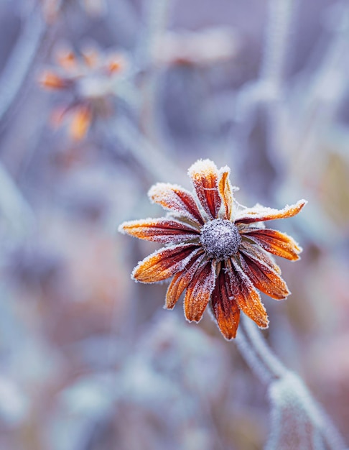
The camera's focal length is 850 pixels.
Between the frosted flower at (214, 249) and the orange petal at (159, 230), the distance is 22 mm.
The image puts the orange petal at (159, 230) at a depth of 319 mm.
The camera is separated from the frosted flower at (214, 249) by 317 mm.
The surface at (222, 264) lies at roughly 333 mm from the camera.
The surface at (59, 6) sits 458 mm from the camera.
